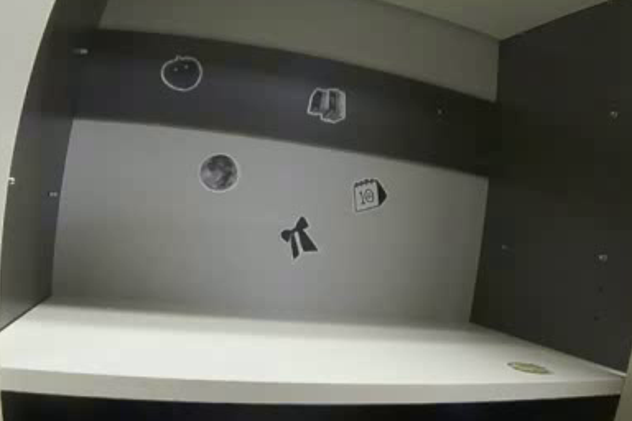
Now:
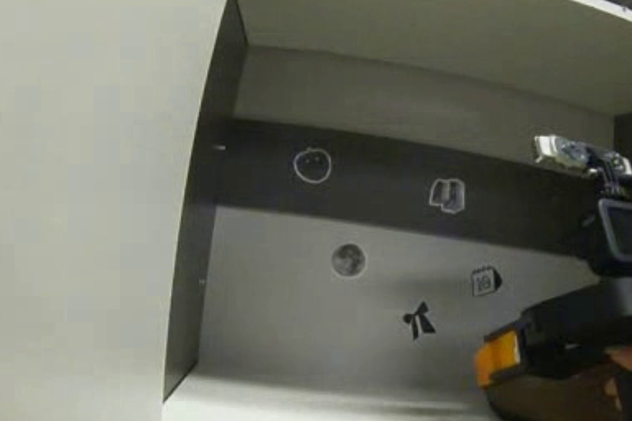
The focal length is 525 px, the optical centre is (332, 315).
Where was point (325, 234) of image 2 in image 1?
[193, 145]
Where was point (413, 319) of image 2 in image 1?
[292, 236]
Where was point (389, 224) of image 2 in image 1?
[264, 134]
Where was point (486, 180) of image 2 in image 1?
[369, 91]
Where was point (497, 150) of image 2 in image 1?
[382, 63]
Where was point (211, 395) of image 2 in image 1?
[64, 320]
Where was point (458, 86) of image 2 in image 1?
[340, 1]
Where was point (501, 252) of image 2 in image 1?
[385, 164]
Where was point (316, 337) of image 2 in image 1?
[183, 261]
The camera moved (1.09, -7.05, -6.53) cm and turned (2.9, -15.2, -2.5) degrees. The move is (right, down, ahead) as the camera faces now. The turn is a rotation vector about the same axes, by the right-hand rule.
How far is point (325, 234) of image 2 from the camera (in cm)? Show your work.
Match in image 1: (193, 145)
Lens distortion: too large to triangulate
Depth by eye: about 60.7 cm
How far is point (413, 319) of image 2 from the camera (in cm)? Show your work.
Match in image 1: (292, 236)
Lens distortion: too large to triangulate
Depth by eye: about 62.4 cm
